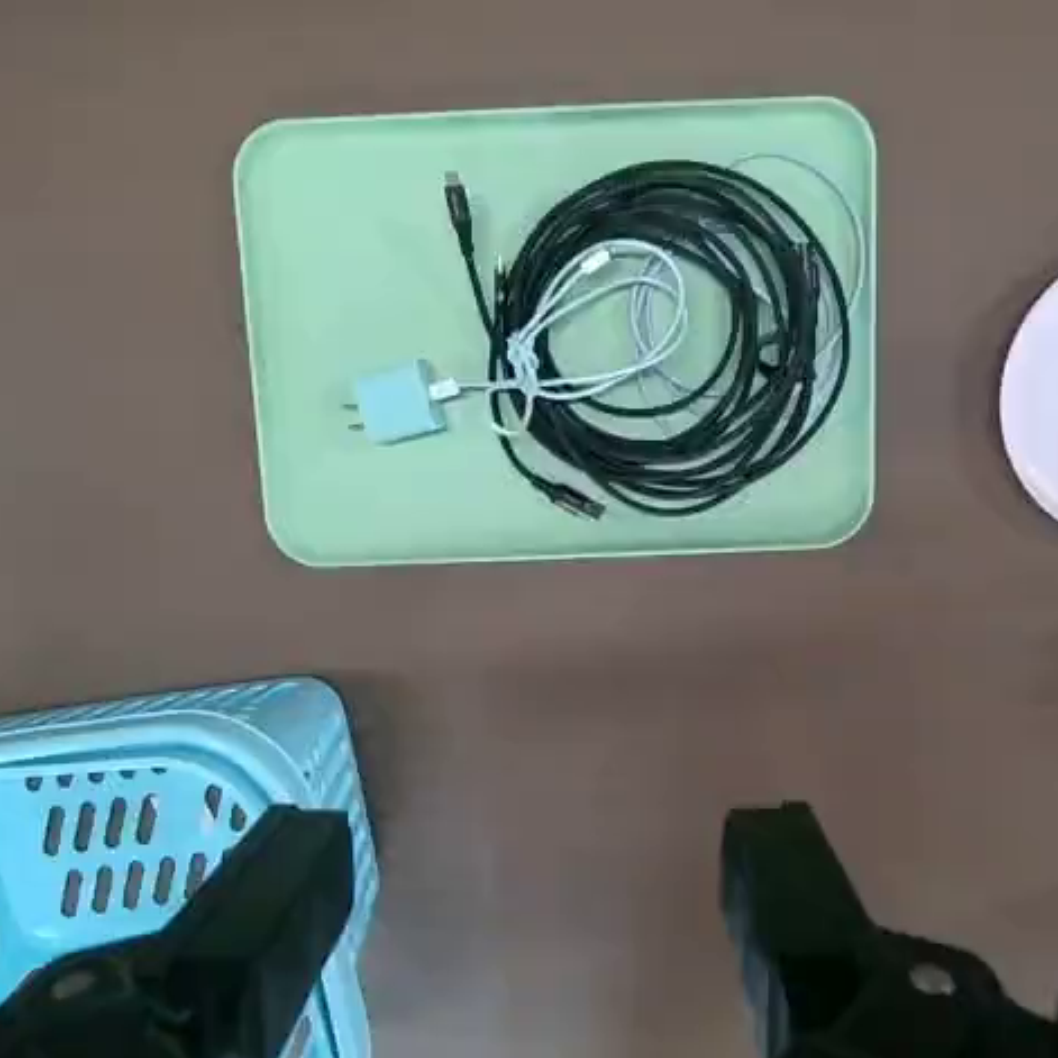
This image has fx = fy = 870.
> Let's figure out how wide the green tray seen at (324, 225) is. Tell me briefly.
Probably around 269 millimeters.
> How long is the green tray seen at (324, 225)? Tell me briefly.
Probably 383 millimeters.
> What's the as-the-crow-flies distance from the charger seen at (400, 405) to the green tray seen at (324, 225)? Tell me briefly.
approx 117 millimeters
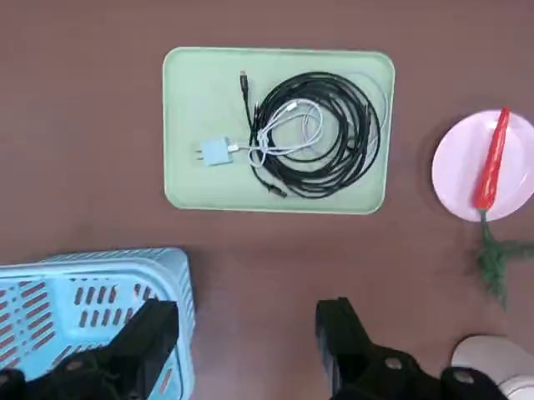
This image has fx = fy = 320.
> What's the as-the-crow-flies distance from the white charger seen at (215, 152) to the pink plate seen at (455, 178)? Tell me briefly.
approx 412 millimeters
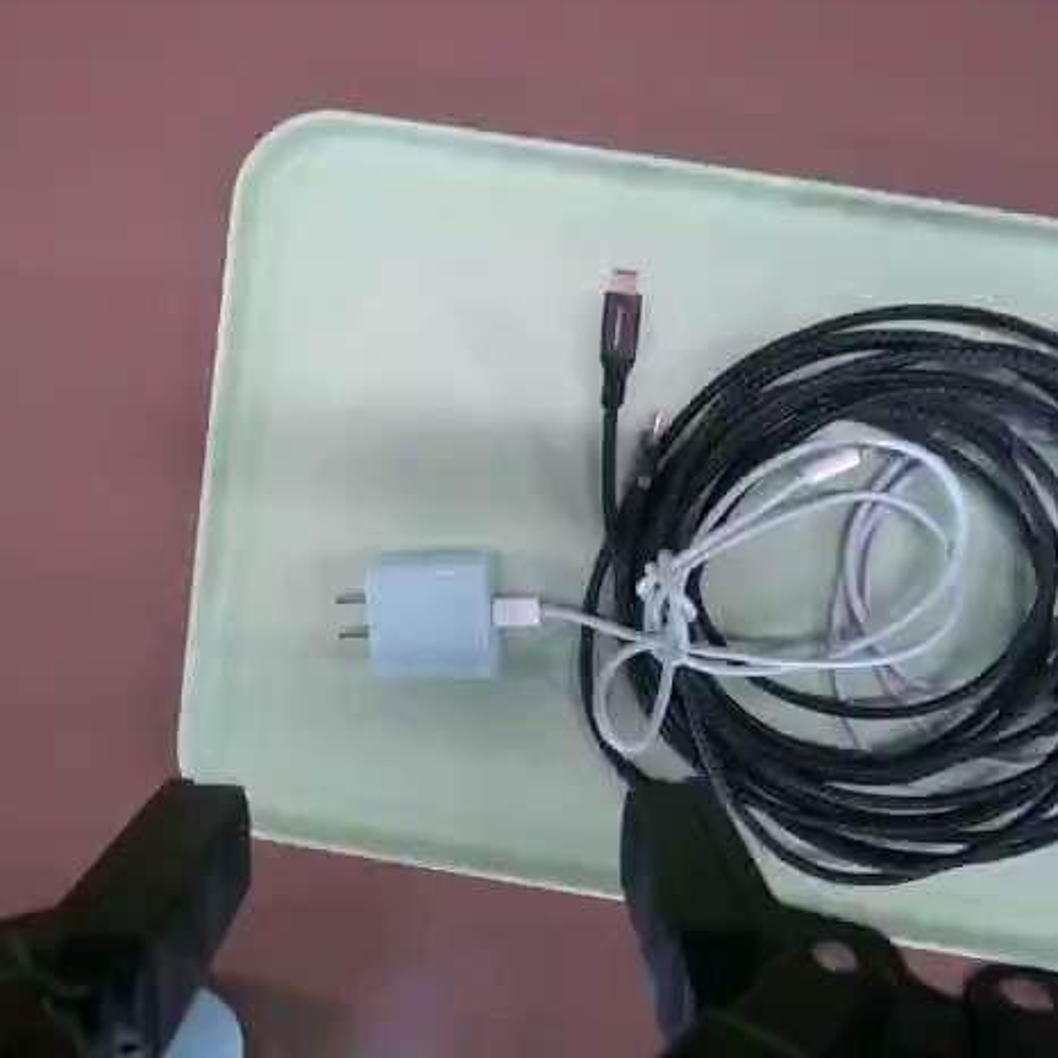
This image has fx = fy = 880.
> What's the as-the-crow-flies distance from the green tray seen at (375, 309) to the charger seen at (430, 616)? Tell me briefly.
approx 111 millimeters
